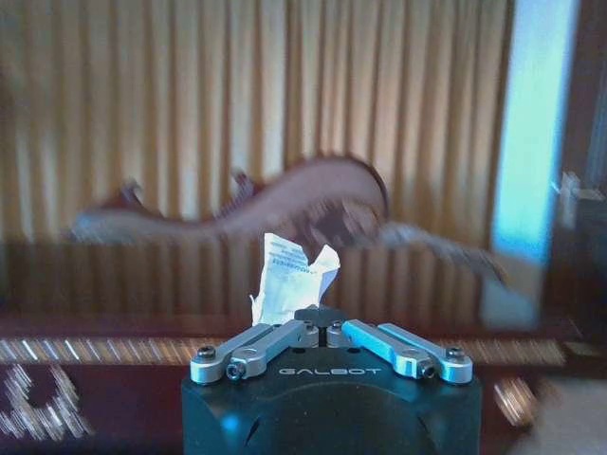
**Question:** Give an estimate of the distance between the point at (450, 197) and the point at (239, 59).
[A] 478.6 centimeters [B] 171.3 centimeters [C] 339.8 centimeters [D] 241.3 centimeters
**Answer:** [B]

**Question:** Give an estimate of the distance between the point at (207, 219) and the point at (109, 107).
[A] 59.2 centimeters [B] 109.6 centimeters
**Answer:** [B]

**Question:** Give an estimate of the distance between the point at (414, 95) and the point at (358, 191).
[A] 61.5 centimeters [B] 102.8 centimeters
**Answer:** [B]

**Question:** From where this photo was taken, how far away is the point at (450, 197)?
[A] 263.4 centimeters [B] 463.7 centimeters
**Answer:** [A]

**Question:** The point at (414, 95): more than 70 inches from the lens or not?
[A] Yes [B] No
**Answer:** [A]

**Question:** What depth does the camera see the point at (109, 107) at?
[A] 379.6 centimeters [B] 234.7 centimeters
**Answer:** [B]

